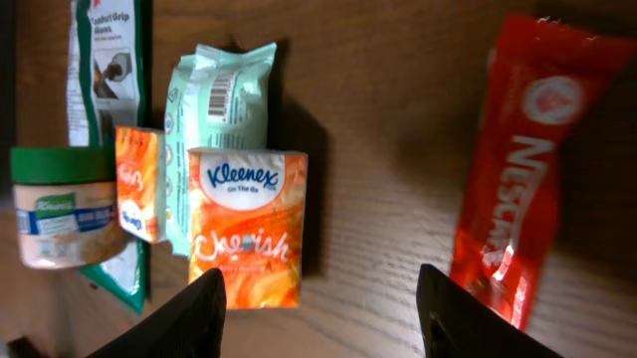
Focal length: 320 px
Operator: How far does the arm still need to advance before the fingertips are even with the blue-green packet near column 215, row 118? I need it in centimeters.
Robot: Around 9.5 centimeters forward.
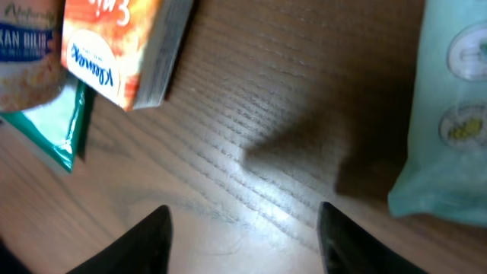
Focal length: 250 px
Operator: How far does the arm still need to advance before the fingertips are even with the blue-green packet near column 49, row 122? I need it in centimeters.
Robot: Around 7.8 centimeters forward.
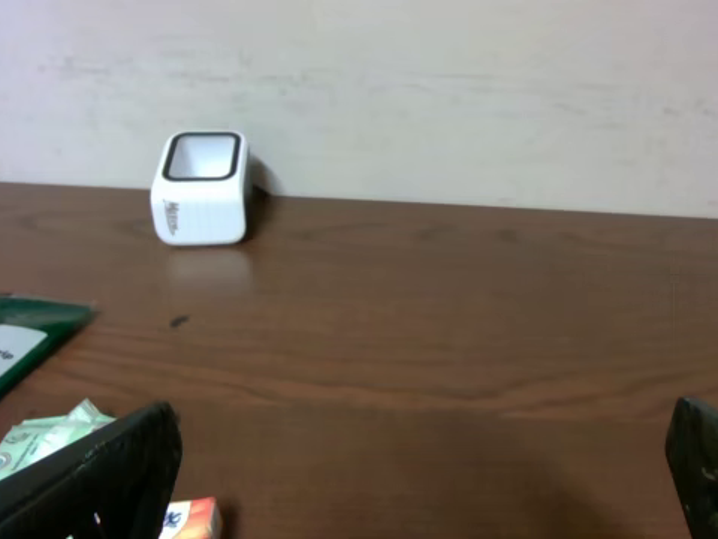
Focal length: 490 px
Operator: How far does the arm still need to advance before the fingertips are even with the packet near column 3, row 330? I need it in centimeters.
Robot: Around 22.5 centimeters forward.
